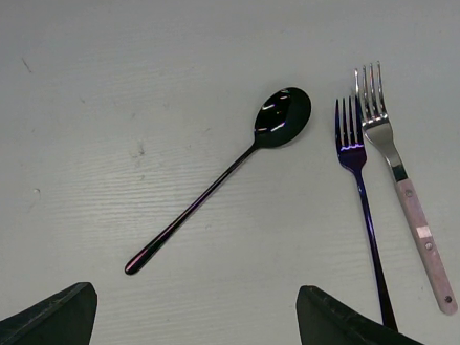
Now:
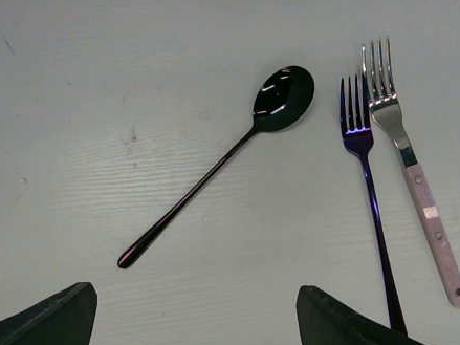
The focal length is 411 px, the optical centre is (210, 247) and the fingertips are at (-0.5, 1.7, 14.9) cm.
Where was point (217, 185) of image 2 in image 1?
[220, 197]
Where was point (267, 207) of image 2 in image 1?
[267, 217]
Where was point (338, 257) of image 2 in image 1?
[334, 266]
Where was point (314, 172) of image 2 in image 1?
[312, 185]
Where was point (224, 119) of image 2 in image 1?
[227, 135]
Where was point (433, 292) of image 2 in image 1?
[424, 299]
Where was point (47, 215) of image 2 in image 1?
[58, 224]
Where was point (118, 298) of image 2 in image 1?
[125, 303]
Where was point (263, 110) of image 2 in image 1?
[264, 127]
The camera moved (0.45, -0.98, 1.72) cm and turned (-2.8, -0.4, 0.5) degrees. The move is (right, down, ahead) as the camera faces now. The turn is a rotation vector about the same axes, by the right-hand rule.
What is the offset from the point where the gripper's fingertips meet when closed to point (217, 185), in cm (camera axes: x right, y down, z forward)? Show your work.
Match in image 1: (220, 197)
Lens distortion: small
Without the rotation = (220, 197) rotated by (2.8, 0.4, -0.5) degrees = (222, 176)
Disparity in y = 176 − 185 = -9 px, too small to triangulate
Depth ≈ 32.6 cm
Right of the camera = (x − centre x) × depth / focal length = (217 − 210) × 32.6 / 411 = 0.6 cm
Down from the camera = (y − centre y) × depth / focal length = (185 − 247) × 32.6 / 411 = -4.9 cm
Offset = (right, down, depth) − fingertips = (0.6, -4.9, 32.6) − (-0.5, 1.7, 14.9) = (1.1, -6.6, 17.7) cm
Between the fingers? no
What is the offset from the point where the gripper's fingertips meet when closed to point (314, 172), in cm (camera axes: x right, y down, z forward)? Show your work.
Match in image 1: (312, 185)
Lens distortion: small
Without the rotation = (312, 185) rotated by (2.8, 0.4, -0.5) degrees = (315, 163)
Disparity in y = 163 − 172 = -9 px, too small to triangulate
Depth ≈ 32.4 cm
Right of the camera = (x − centre x) × depth / focal length = (314 − 210) × 32.4 / 411 = 8.2 cm
Down from the camera = (y − centre y) × depth / focal length = (172 − 247) × 32.4 / 411 = -5.9 cm
Offset = (right, down, depth) − fingertips = (8.2, -5.9, 32.4) − (-0.5, 1.7, 14.9) = (8.7, -7.6, 17.5) cm
Between the fingers? no
